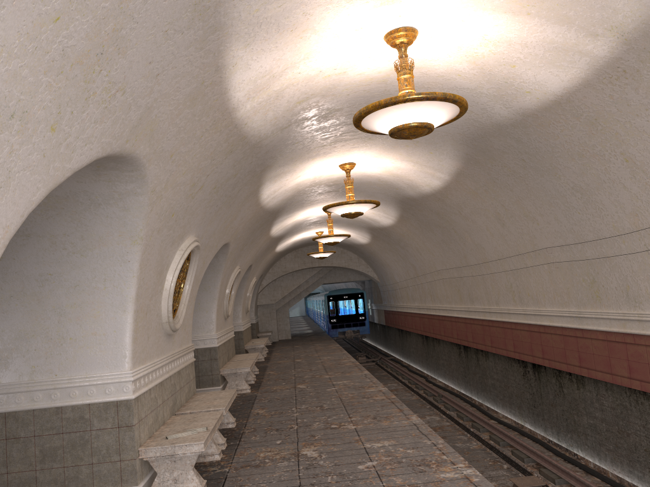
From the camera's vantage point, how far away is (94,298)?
205 inches

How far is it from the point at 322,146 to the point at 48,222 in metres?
4.35

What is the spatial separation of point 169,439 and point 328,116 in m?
4.08

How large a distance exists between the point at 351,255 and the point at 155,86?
20.7m

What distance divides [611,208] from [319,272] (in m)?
19.6

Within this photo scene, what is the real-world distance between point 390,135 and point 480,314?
8105 mm

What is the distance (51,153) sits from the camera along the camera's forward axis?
2.90 metres

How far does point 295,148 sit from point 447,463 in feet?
14.5

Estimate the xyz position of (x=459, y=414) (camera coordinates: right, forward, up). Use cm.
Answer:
(281, 1178, -358)

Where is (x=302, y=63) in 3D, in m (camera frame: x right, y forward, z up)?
(-0.20, 5.05, 1.61)

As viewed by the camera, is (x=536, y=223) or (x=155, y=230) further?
(x=536, y=223)

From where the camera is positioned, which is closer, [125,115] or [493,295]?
[125,115]

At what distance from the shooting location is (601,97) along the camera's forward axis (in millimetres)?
5263

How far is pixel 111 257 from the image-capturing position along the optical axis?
200 inches

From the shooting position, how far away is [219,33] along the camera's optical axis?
12.2ft

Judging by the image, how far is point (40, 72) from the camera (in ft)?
8.15

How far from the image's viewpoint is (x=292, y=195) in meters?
11.2

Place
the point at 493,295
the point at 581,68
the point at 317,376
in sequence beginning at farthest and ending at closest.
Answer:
the point at 317,376 → the point at 493,295 → the point at 581,68

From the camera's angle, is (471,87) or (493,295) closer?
(471,87)

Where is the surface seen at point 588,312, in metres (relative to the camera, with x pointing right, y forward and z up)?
(3.60, 7.71, -0.95)

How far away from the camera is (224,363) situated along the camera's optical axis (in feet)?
39.5

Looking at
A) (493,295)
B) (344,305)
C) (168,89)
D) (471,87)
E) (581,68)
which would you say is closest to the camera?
(168,89)

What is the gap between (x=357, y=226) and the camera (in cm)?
1745
